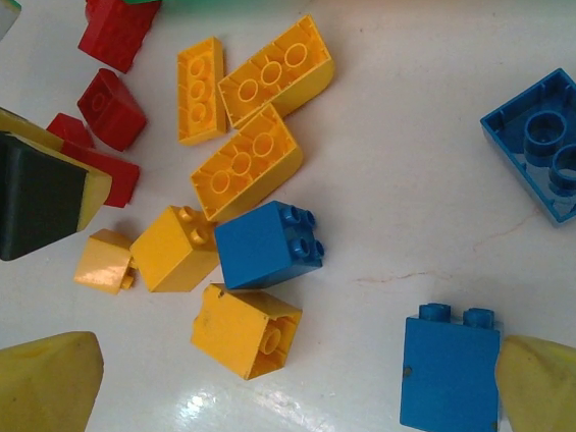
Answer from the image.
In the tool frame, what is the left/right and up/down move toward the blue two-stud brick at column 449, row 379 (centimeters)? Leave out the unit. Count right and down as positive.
5.2, 4.2

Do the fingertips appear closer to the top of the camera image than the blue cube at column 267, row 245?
no

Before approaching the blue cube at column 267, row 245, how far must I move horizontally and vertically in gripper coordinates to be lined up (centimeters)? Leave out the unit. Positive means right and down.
-1.4, 2.4

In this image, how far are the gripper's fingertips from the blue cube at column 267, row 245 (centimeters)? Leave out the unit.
9.3

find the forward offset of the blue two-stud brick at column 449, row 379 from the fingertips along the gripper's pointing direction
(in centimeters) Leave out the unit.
2.9

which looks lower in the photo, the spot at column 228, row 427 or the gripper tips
the spot at column 228, row 427

